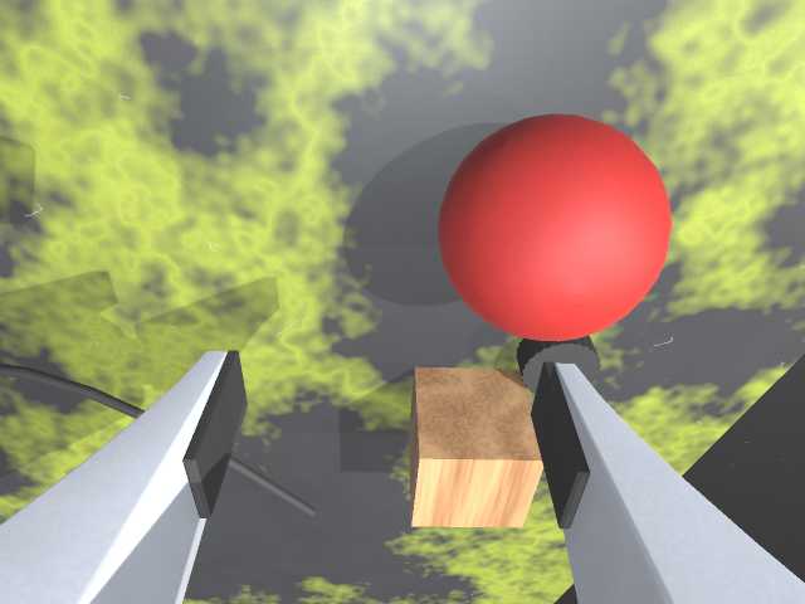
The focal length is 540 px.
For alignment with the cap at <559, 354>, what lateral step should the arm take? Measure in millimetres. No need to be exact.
Right by 66 mm
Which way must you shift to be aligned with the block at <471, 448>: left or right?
Right
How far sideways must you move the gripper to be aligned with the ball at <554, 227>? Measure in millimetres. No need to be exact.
Right by 39 mm
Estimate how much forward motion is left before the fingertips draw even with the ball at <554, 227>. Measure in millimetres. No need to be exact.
43 mm
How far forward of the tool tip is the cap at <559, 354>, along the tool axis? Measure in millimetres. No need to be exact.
95 mm
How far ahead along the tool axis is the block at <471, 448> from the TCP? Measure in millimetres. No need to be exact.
65 mm
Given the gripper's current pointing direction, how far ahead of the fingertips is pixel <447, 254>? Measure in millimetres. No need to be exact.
59 mm
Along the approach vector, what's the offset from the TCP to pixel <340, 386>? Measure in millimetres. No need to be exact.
108 mm
